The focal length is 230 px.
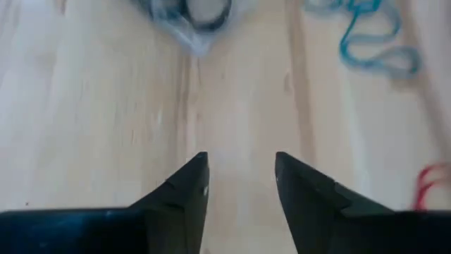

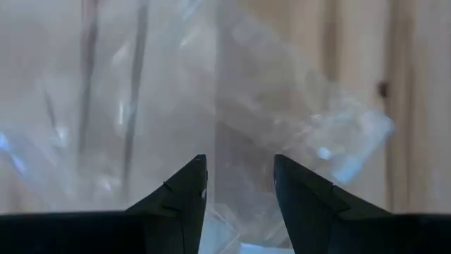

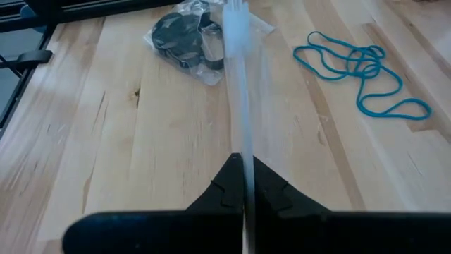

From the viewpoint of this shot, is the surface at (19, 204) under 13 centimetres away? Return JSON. {"result": false}
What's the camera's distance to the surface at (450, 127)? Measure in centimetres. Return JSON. {"result_cm": 23.6}
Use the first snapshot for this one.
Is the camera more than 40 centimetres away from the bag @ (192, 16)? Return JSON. {"result": false}
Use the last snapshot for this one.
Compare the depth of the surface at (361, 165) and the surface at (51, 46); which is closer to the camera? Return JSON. {"result": "surface at (361, 165)"}
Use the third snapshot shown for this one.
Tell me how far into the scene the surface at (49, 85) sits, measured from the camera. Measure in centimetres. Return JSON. {"result_cm": 34.2}
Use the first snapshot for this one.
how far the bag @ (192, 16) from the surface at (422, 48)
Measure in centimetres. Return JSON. {"result_cm": 22.6}
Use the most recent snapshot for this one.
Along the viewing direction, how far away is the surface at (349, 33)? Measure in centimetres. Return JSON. {"result_cm": 32.8}
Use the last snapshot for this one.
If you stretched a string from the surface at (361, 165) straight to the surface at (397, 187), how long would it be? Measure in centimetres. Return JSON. {"result_cm": 3.4}
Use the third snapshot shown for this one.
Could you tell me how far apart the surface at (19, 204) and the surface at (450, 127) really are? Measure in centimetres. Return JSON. {"result_cm": 46.6}
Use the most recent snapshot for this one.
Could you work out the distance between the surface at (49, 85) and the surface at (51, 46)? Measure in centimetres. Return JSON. {"result_cm": 10.1}
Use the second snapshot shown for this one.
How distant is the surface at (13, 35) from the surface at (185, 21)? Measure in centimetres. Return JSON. {"result_cm": 11.7}
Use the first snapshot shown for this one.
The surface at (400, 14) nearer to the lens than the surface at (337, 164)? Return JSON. {"result": false}
